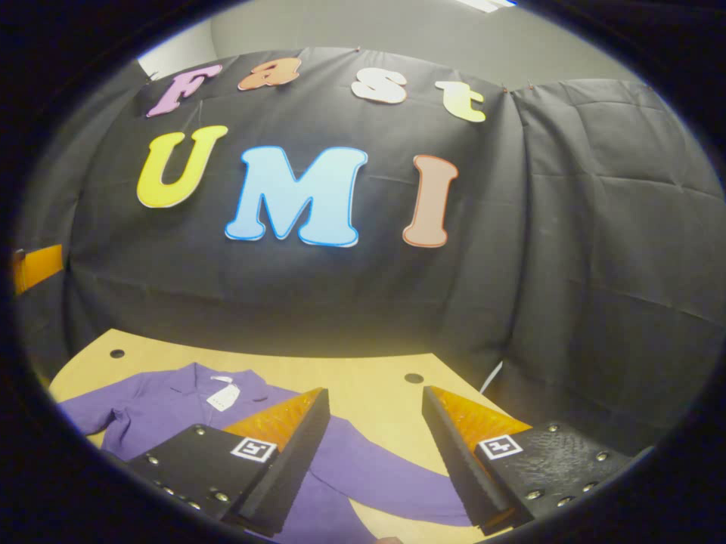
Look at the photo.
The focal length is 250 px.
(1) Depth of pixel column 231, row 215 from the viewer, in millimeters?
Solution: 554 millimeters
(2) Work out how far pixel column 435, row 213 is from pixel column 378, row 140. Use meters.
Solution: 0.292 meters
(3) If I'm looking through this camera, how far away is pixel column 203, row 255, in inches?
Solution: 21.4 inches
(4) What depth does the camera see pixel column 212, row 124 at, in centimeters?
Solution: 50.5 centimeters
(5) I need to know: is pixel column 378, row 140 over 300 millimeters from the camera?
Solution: yes
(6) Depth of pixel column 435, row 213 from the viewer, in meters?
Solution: 0.640 meters
